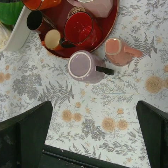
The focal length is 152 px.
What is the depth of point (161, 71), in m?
0.402
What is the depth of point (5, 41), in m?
0.535
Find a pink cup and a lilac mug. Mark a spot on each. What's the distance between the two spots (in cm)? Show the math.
Pink cup: at (118, 51), depth ≈ 36.1 cm
Lilac mug: at (85, 66), depth ≈ 39.3 cm
Offset in the image plane ≈ 8.8 cm
Depth offset = 39.3 - 36.1 = 3.2 cm
Straight-line distance = √(offset in the image plane² + depth offset²) = √(8.8² + 3.2²) = 9.4 cm
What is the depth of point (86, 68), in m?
0.391
